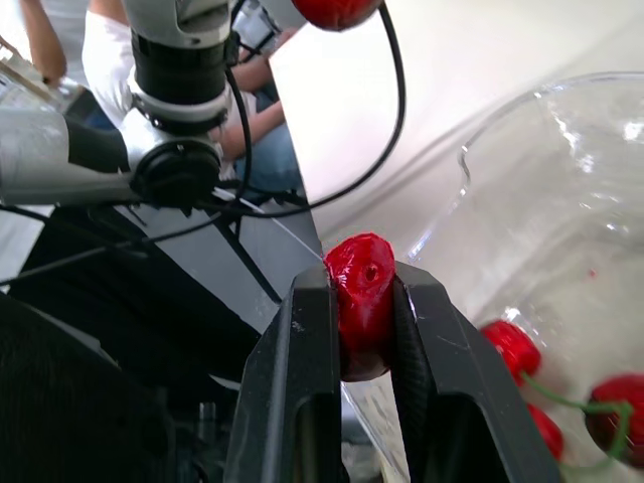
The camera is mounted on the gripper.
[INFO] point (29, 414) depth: 18 centimetres
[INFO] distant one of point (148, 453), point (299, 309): point (148, 453)
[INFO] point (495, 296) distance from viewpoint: 21 centimetres
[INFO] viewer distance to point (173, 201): 30 centimetres
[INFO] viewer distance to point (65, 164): 27 centimetres
